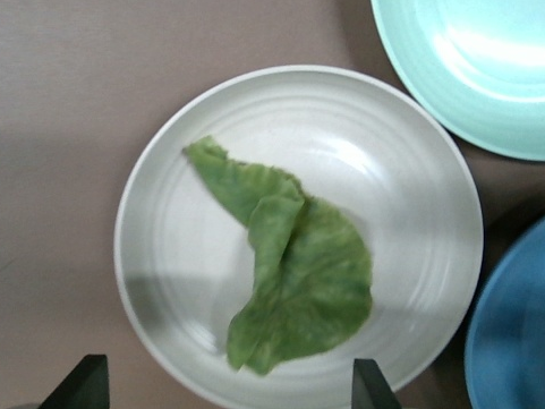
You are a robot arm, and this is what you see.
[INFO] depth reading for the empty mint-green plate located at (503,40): 23.7 centimetres
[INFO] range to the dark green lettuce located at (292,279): 24.5 centimetres
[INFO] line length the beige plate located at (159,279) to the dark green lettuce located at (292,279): 7.7 centimetres
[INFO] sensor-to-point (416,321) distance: 25.7 centimetres
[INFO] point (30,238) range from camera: 25.6 centimetres
